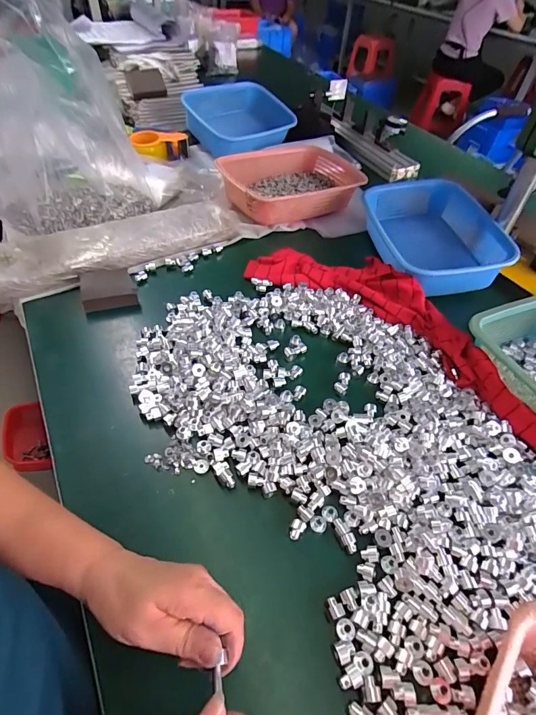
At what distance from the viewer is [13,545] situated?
30.2 centimetres

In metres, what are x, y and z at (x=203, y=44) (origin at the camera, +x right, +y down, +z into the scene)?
(-0.221, -1.072, 1.328)

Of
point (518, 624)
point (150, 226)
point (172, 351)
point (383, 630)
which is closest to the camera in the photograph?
point (518, 624)

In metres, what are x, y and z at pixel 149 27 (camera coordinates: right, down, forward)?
(-0.323, -0.900, 1.055)

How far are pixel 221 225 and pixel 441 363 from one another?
0.450 m

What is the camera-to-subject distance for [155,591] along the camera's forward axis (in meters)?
0.280

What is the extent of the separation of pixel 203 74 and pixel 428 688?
5.707ft

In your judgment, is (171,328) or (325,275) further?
(325,275)

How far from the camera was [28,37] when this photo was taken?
0.499m

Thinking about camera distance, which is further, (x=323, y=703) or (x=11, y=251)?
(x=11, y=251)

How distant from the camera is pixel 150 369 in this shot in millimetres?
513

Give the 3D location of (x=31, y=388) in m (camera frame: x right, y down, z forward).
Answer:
(-0.915, 0.119, 1.495)

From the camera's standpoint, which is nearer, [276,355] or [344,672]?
[344,672]

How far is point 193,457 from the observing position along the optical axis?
17.52 inches

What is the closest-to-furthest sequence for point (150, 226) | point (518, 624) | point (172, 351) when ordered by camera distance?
1. point (518, 624)
2. point (172, 351)
3. point (150, 226)

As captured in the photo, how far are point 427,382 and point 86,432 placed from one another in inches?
17.67

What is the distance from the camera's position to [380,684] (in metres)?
0.320

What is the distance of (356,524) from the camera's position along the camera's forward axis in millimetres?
404

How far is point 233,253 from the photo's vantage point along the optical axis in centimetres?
73.1

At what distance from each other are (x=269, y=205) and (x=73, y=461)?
1.810ft

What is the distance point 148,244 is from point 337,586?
1.856 feet

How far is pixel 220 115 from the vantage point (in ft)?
3.301

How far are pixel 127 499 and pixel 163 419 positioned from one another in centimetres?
9.9
